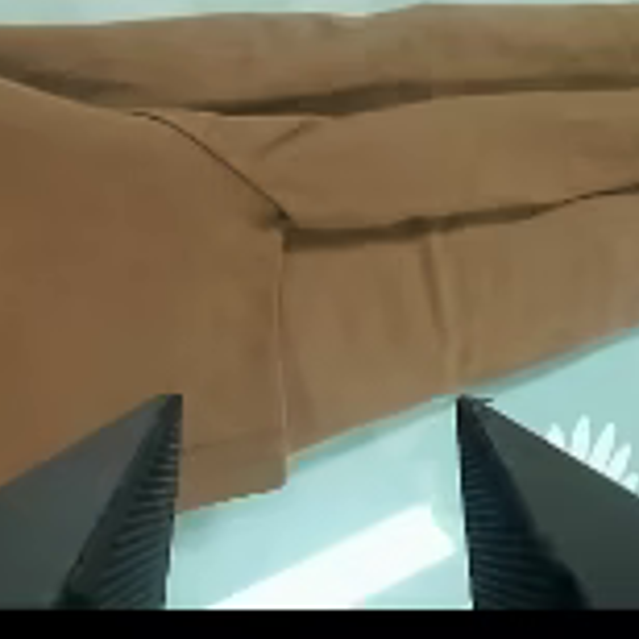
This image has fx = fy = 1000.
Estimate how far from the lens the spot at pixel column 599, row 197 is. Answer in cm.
45.1
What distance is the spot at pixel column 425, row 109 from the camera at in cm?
37.0
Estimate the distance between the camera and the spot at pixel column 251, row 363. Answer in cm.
33.2
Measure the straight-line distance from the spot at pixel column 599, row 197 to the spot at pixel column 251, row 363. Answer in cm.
20.4
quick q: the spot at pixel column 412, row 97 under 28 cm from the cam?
no
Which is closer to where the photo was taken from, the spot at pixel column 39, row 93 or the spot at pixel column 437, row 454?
spot at pixel column 39, row 93
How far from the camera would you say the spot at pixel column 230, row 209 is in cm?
32.1
